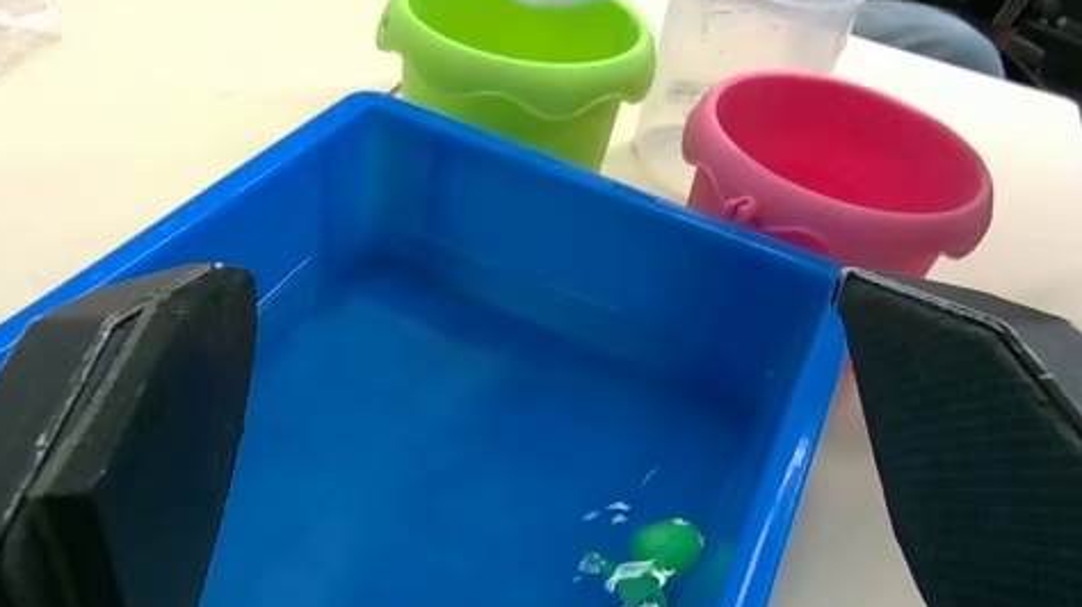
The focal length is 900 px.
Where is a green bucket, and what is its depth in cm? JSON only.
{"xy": [542, 78], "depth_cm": 34.3}
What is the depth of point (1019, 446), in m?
0.067
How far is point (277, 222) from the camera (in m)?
0.305
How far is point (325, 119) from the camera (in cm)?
31.7
